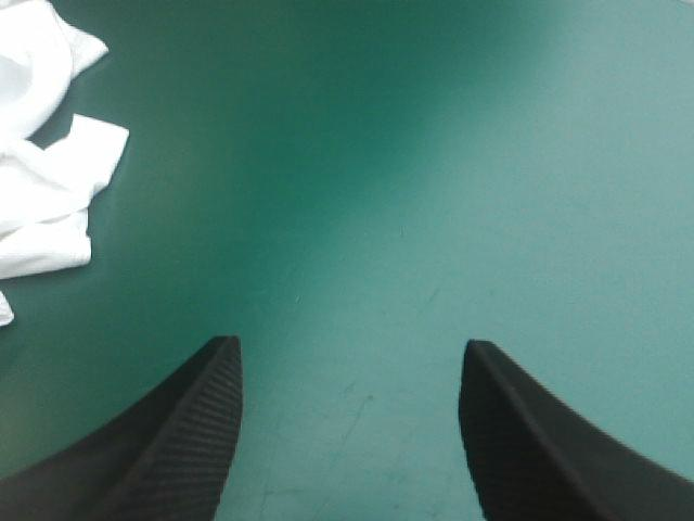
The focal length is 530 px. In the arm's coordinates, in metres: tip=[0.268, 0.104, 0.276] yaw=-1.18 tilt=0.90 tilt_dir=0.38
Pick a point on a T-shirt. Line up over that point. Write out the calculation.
T-shirt: at (49, 185)
Spot straight below the gripper: (341, 482)
Error right in the image ≈ -0.203 m
Error up in the image ≈ 0.182 m
Image right, in the arm's axes = (cos(yaw), sin(yaw)) = (cos(-1.18), sin(-1.18)) = (0.381, -0.925)
Image up, in the arm's axes = (-sin(yaw), cos(yaw)) = (0.925, 0.381)
Move = error right · image right + error up · image up = -0.203 · (0.381, -0.925) + 0.182 · (0.925, 0.381) = (0.091, 0.257) m
Target = tip + move = (0.268, 0.104) + (0.091, 0.257) = (0.359, 0.361) m
Length of the move = √(0.091² + 0.257²) = 0.273 m
Already lined up (within 0.02 m)? 0.273 ≥ 0.02, so no
